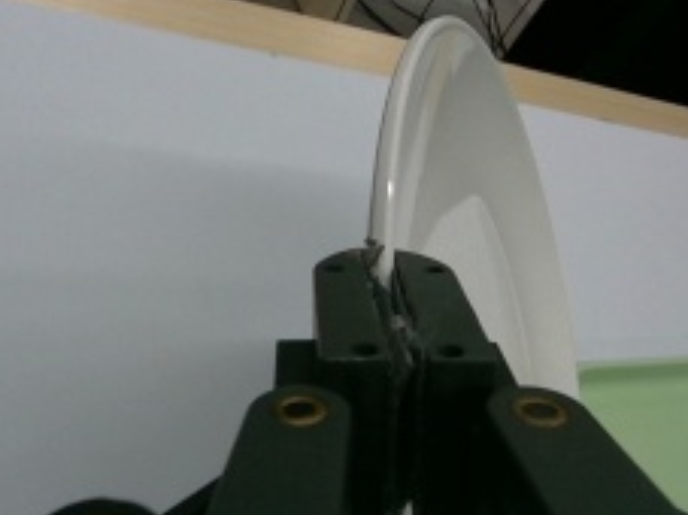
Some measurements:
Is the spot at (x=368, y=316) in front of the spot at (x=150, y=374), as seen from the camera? Yes.
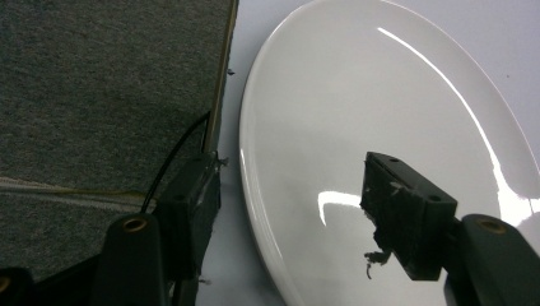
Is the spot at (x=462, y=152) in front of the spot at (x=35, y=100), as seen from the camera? Yes.
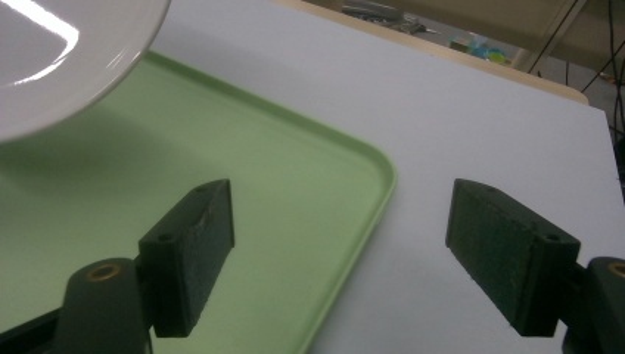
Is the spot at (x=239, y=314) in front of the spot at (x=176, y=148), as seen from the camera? Yes.
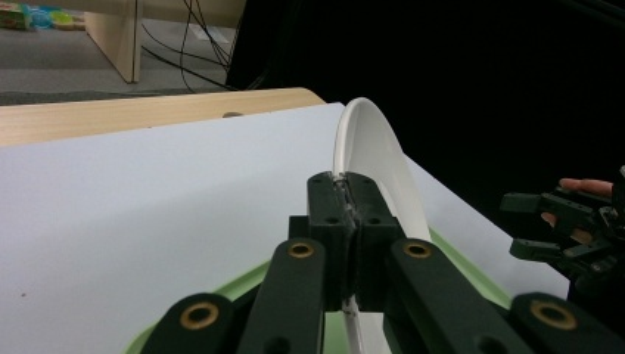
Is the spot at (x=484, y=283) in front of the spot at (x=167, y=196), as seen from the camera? No.
